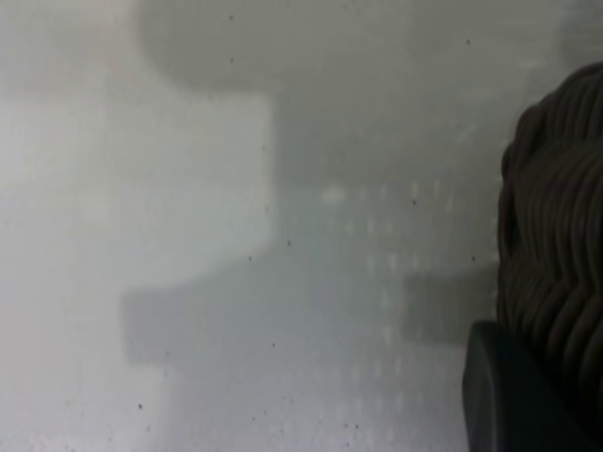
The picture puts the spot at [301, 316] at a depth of 174 mm.
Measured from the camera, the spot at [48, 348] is 171 mm away.
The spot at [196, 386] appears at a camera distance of 177 mm.
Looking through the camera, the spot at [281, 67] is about 157 mm away.
